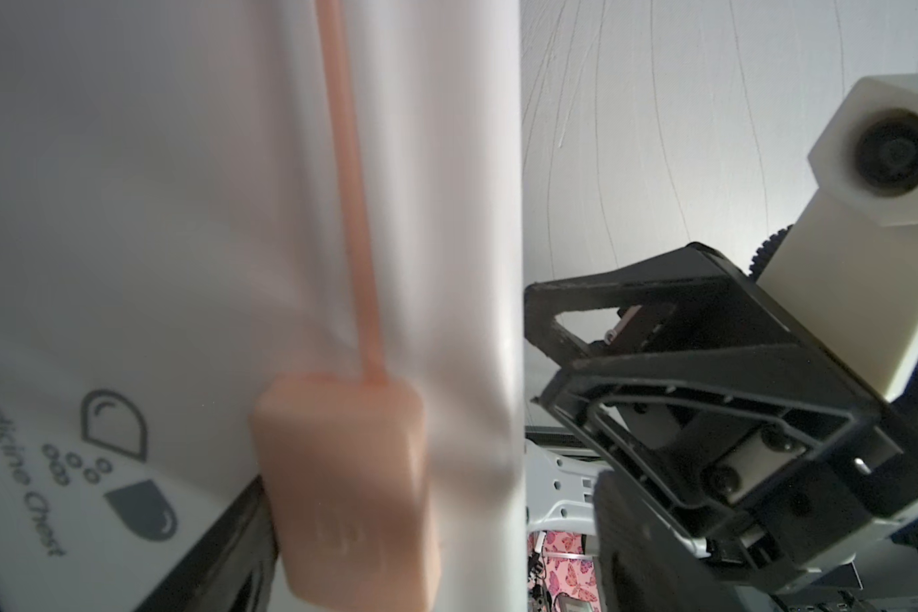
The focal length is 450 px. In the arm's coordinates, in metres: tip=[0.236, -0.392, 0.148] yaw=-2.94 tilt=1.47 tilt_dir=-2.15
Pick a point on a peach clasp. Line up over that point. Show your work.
Peach clasp: at (351, 483)
Where the gripper would land: (68, 492)
Gap right in the picture ≈ -0.022 m, after correcting for the viewing angle (in raw pixels, the point is right of the landing spot)
Gap up in the picture ≈ 0.006 m
Picture right, in the arm's axes = (cos(yaw), sin(yaw)) = (cos(-2.94), sin(-2.94)) = (-0.980, -0.200)
Picture up, in the arm's axes = (-sin(yaw), cos(yaw)) = (0.200, -0.980)
Move = gap right × picture right + gap up × picture up = -0.022 × (-0.980, -0.200) + 0.006 × (0.200, -0.980) = (0.023, -0.001) m
New position = tip + move = (0.236, -0.392) + (0.023, -0.001) = (0.259, -0.393) m
Length of the move = √(0.023² + (-0.001)²) = 0.023 m
Lined up before the move (within 0.02 m)? 0.023 ≥ 0.02, so no
